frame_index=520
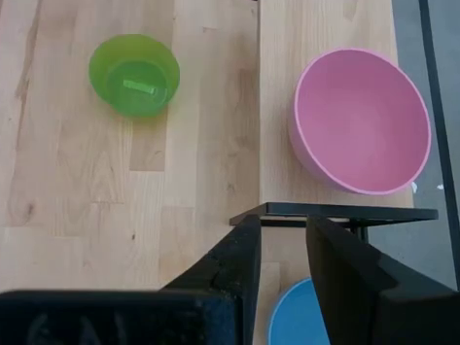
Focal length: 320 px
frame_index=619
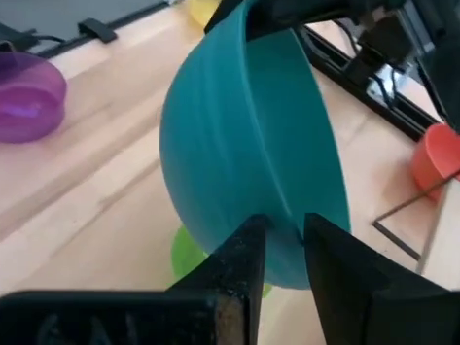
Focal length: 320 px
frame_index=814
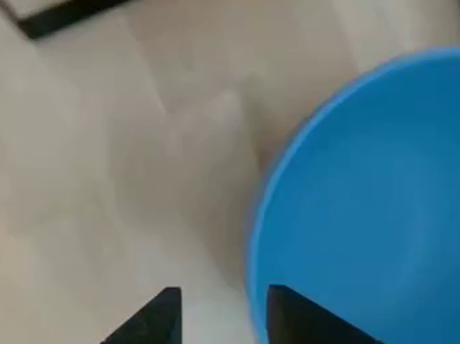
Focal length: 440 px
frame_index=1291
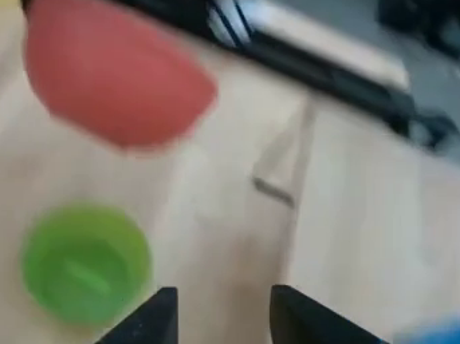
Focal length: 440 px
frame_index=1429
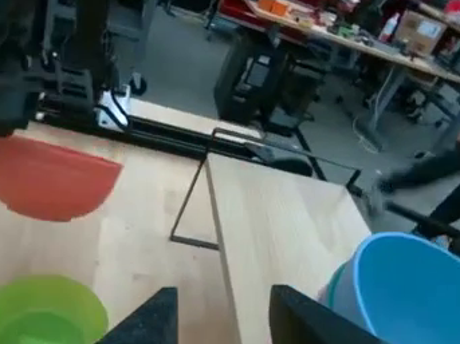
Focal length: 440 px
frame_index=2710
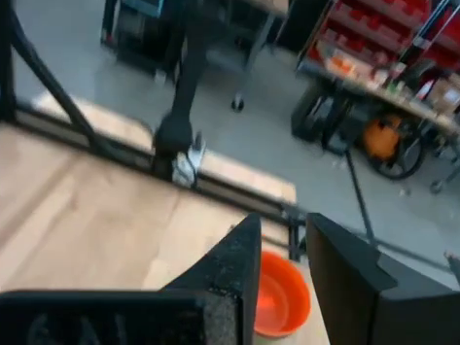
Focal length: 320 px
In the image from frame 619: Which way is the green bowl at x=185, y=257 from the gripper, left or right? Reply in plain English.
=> My answer: left.
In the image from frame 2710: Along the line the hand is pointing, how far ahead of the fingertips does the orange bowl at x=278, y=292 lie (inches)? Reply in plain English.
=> The orange bowl at x=278, y=292: 10.3 inches.
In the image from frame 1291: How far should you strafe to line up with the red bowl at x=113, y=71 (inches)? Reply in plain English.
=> Close to 2.0 inches to the left.
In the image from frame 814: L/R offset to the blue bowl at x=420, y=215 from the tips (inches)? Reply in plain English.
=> Just about 4.5 inches to the right.
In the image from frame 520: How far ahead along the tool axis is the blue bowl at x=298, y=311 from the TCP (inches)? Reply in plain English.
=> Approximately 10.0 inches.
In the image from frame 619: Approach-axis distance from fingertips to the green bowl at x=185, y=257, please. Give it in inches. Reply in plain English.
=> Something like 8.3 inches.
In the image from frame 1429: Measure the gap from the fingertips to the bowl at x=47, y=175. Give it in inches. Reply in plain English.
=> About 12.4 inches.
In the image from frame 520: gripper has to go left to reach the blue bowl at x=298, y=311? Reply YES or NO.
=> NO
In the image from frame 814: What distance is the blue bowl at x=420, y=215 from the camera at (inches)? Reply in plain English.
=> Depth: 8.7 inches.
